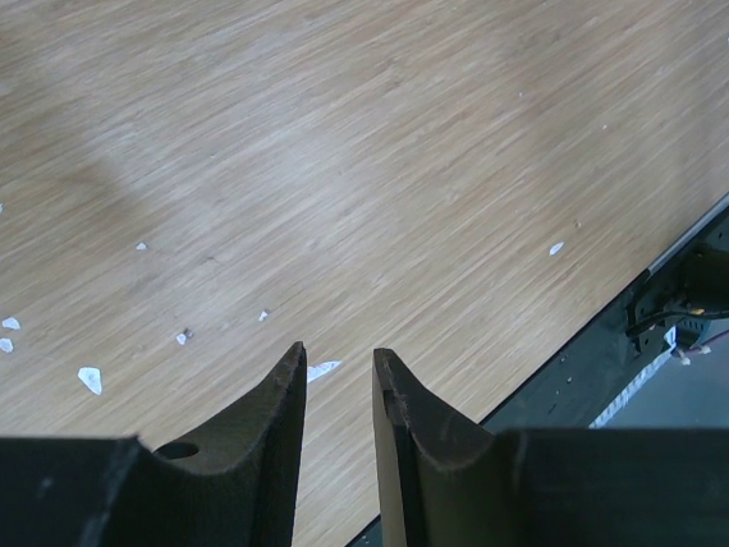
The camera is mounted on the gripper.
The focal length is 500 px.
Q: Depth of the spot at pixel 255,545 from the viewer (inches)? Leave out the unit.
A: 2.3
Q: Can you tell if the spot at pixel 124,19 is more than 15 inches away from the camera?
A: no
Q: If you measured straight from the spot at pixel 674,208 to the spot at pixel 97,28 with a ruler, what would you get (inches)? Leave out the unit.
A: 20.0
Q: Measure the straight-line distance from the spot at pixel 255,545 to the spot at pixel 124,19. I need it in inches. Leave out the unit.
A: 9.2
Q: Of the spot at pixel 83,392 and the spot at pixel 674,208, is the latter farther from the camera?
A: yes
